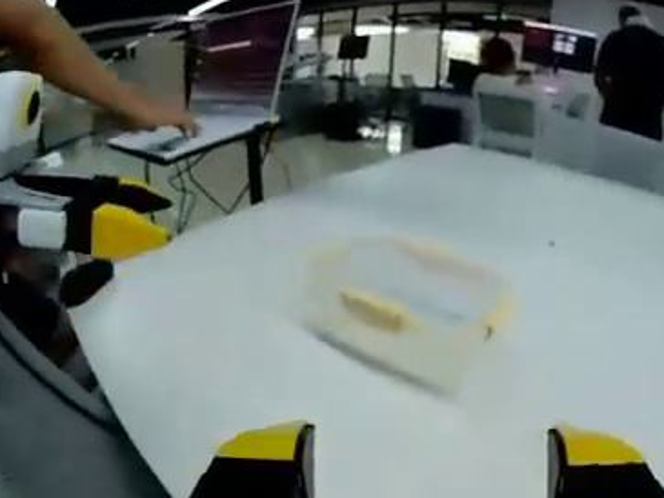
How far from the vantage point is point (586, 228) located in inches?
23.09

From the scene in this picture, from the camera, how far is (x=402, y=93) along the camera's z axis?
16.292ft

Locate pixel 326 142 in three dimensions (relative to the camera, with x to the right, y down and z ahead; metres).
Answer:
(-0.108, -1.408, 5.023)

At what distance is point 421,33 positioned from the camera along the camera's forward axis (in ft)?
16.068

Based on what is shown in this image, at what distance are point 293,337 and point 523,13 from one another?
241.04 inches

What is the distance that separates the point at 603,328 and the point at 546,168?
2.532 feet

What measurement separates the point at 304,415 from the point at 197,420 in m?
0.093

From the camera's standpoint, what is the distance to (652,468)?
0.183 metres

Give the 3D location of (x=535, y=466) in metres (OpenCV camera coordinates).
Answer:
(0.139, 0.160, 0.218)

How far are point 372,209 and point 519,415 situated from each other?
47.1 cm

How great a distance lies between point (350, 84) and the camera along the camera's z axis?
5.190 m

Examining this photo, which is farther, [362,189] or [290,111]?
[290,111]

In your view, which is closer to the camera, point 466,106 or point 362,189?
point 362,189

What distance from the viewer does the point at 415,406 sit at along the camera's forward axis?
28.9 centimetres

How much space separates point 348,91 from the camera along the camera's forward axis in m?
5.184

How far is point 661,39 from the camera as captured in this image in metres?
1.376

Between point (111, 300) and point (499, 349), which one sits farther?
point (111, 300)

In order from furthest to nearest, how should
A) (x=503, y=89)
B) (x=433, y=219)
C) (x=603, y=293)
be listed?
(x=503, y=89), (x=433, y=219), (x=603, y=293)

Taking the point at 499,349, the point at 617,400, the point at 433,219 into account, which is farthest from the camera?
the point at 433,219

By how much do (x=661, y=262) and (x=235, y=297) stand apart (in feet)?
2.108

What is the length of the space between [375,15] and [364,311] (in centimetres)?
609.7

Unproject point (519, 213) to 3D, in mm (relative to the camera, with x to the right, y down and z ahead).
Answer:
(342, -68, 650)

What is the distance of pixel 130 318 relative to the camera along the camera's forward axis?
419 mm
